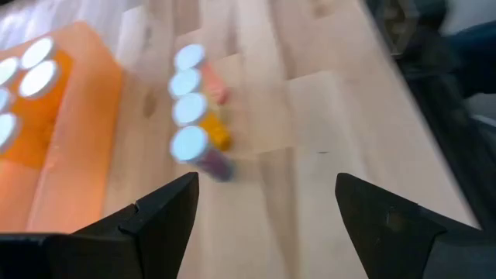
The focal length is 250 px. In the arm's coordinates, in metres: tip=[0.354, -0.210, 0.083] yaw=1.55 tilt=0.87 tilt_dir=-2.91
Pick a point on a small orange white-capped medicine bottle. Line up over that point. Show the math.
Small orange white-capped medicine bottle: pixel (190, 58)
Spot straight below the gripper: (300, 223)
Offset right in the image ≈ -0.073 m
Offset up in the image ≈ 0.129 m
Image right, in the arm's axes = (cos(yaw), sin(yaw)) = (cos(1.55), sin(1.55)) = (0.021, 1.000)
Image up, in the arm's axes = (-sin(yaw), cos(yaw)) = (-1.000, 0.021)
Move = offset right × image right + offset up × image up = -0.073 × (0.021, 1.000) + 0.129 × (-1.000, 0.021) = (-0.131, -0.070) m
New position = tip + move = (0.354, -0.210) + (-0.131, -0.070) = (0.223, -0.280) m
Length of the move = √((-0.131)² + (-0.070)²) = 0.149 m
Lined up to begin with (within 0.02 m)? 0.149 ≥ 0.02, so no
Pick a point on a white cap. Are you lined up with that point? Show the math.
White cap: pixel (40, 80)
Spot straight below the gripper: (300, 223)
Offset right in the image ≈ -0.243 m
Offset up in the image ≈ 0.142 m
Image right, in the arm's axes = (cos(yaw), sin(yaw)) = (cos(1.55), sin(1.55)) = (0.021, 1.000)
Image up, in the arm's axes = (-sin(yaw), cos(yaw)) = (-1.000, 0.021)
Move = offset right × image right + offset up × image up = -0.243 × (0.021, 1.000) + 0.142 × (-1.000, 0.021) = (-0.147, -0.240) m
New position = tip + move = (0.354, -0.210) + (-0.147, -0.240) = (0.207, -0.450) m
Length of the move = √((-0.147)² + (-0.240)²) = 0.281 m
Lined up (within 0.02 m)? 0.281 ≥ 0.02, so no
